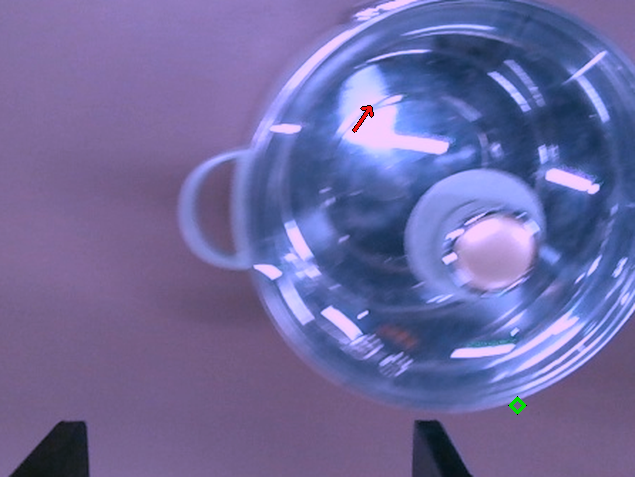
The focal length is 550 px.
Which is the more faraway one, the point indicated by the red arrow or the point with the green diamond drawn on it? the point with the green diamond drawn on it
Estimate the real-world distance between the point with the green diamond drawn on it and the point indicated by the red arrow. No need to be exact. 12in
